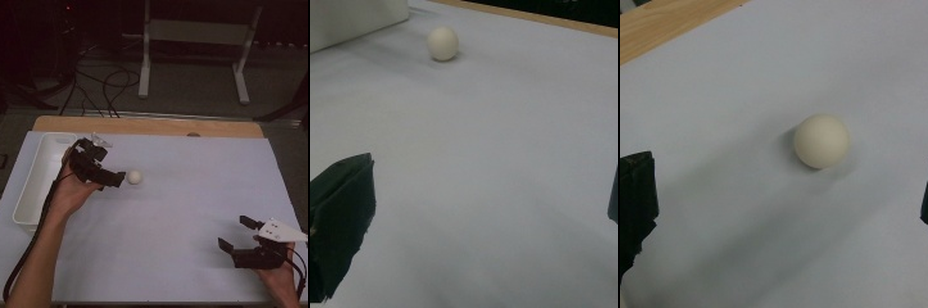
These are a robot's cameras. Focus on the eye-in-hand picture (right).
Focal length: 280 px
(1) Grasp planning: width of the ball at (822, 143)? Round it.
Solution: 0.04 m
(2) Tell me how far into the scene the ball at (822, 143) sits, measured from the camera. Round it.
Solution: 0.19 m
